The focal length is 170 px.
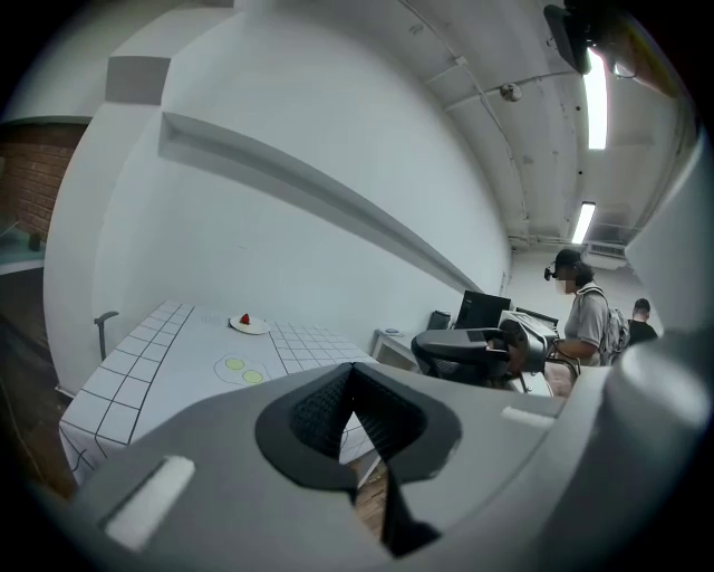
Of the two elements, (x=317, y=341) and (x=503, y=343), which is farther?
(x=317, y=341)

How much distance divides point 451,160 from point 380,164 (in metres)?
0.862

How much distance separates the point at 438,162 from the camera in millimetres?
1013

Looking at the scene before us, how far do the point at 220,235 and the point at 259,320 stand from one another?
1.262ft

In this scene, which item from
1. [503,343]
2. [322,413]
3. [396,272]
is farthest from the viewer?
[396,272]

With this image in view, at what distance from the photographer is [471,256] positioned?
1.504 metres

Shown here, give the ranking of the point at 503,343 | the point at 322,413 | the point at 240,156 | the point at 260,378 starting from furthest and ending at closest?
the point at 240,156, the point at 260,378, the point at 503,343, the point at 322,413

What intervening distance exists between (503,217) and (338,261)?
3045 mm

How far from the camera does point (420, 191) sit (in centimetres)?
93.1

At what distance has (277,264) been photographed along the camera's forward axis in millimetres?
695

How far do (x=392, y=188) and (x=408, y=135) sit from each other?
0.432 metres

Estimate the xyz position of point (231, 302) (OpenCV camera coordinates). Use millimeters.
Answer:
(-535, 78, 609)

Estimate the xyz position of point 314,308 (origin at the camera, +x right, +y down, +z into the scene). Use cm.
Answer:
(-22.5, 12.7, 82.7)

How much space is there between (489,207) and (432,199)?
4.643 ft

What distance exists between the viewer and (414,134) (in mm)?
840

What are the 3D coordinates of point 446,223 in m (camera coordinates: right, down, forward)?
(0.664, -0.451, 1.149)

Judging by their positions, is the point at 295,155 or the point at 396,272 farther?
the point at 396,272

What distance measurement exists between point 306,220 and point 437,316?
4.188ft

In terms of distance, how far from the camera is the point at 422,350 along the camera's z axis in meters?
0.169

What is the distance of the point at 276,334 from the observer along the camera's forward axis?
0.595m

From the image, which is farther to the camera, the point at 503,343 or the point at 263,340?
the point at 263,340

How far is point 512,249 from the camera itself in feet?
9.562

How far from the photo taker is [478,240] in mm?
1570
